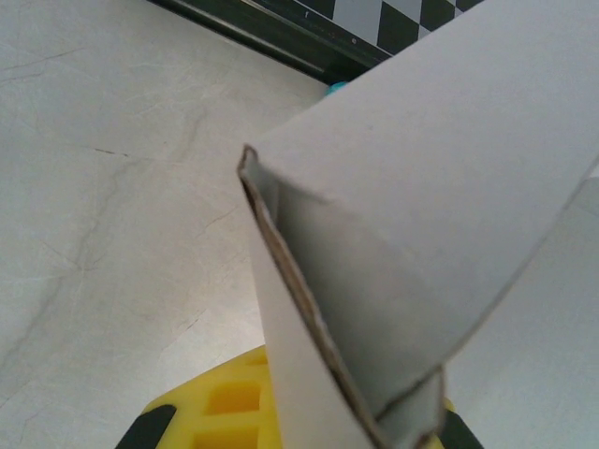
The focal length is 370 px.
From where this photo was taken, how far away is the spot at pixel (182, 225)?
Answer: 0.230 m.
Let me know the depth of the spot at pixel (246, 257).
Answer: 0.248 m.
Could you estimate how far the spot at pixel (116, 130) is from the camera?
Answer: 0.217 m.
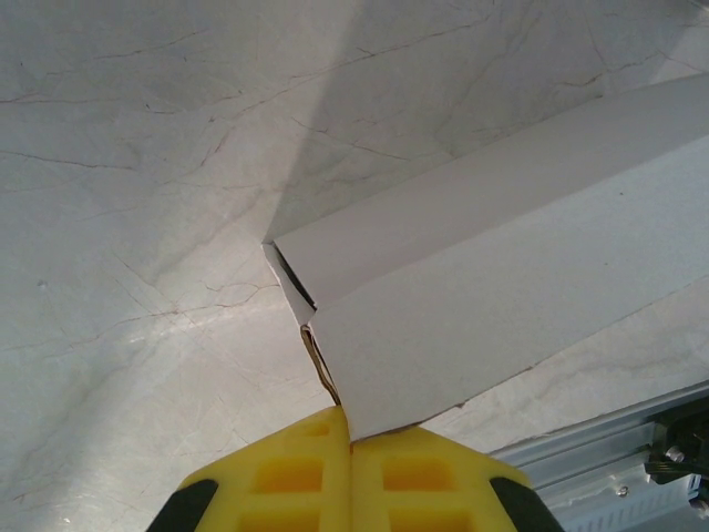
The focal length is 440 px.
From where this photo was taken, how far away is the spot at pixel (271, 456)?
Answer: 0.071 m.
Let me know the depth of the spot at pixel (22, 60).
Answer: 0.157 m.
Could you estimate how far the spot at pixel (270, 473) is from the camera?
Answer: 0.071 m.
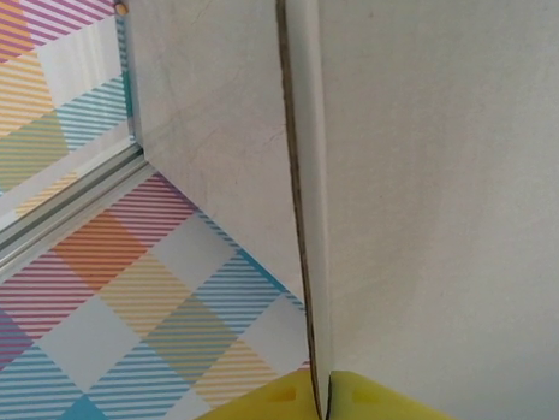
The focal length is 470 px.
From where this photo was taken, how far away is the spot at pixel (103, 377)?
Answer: 0.586 m.
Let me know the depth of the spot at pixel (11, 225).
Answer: 0.620 m.
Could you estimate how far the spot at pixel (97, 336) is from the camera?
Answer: 0.607 m.
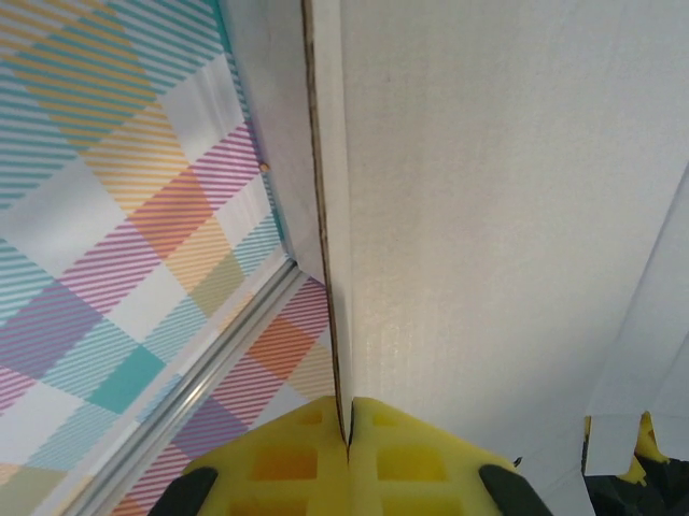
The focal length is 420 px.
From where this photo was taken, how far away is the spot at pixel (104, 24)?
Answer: 0.320 m.
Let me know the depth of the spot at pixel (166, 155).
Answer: 0.430 m.
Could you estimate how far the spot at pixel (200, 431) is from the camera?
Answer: 0.661 m.
